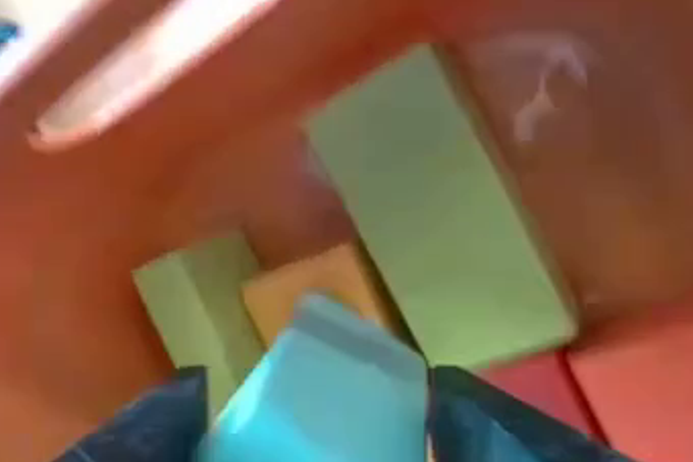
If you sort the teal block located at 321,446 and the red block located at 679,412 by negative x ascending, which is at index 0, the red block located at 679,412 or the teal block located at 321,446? The red block.
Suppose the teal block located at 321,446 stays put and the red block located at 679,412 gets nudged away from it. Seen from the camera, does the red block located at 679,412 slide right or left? Right.
